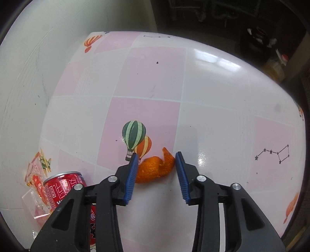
How much distance separates the camera from the table seen at (213, 96)?
1: 205 mm
2: 123 mm
Answer: 2
what depth is the spot at pixel (109, 86) at
1: 317 mm
2: 1438 mm
3: 675 mm
4: 149 mm
Answer: 4
Is the spot at pixel (249, 188) at a shallower depth than the spot at pixel (246, 76)?
1: No
2: Yes
Answer: 2
Please estimate how far the orange peel seen at (155, 169) lies from the table seen at (213, 96).
1: 166 mm
2: 101 mm
Answer: 2
